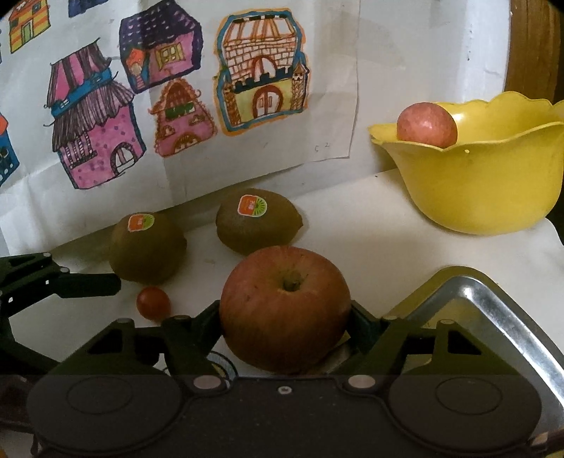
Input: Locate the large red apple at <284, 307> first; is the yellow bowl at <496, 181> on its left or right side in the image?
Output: right
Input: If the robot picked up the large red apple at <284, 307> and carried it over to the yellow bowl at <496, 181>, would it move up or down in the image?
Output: up
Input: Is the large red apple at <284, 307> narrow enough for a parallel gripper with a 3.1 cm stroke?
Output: no
